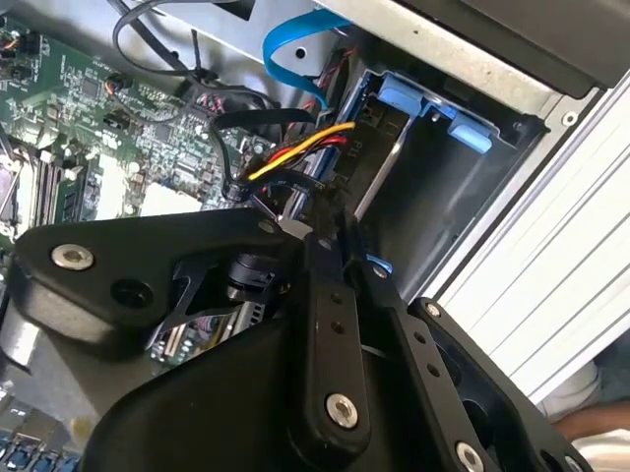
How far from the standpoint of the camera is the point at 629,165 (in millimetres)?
313

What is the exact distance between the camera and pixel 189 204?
0.329 meters

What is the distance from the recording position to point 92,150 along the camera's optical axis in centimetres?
31.4

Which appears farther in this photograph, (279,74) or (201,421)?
(279,74)

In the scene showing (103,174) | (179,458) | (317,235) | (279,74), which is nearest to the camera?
(179,458)

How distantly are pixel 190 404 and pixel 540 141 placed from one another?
0.473 ft

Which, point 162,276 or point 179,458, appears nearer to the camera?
point 179,458

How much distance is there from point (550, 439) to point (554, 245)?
323mm

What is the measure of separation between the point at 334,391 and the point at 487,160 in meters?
0.146

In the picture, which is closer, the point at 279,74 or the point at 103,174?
the point at 279,74

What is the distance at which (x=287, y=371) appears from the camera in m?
0.076

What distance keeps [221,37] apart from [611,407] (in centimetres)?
78.2

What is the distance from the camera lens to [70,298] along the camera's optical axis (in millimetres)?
64

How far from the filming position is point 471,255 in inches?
6.59

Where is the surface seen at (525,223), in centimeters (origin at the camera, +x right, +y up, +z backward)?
(18.8, 1.0, -34.5)

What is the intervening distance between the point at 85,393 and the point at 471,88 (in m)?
0.155

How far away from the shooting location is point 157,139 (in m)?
0.305

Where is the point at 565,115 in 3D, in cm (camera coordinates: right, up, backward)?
(8.8, 4.2, -13.6)

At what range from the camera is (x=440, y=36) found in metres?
0.127

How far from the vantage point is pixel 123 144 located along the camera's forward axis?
12.20 inches

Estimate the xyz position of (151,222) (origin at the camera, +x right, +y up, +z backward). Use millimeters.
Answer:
(-38, 3, -90)

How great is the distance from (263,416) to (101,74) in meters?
0.305

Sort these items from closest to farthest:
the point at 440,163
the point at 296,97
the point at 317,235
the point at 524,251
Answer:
the point at 317,235 → the point at 440,163 → the point at 296,97 → the point at 524,251
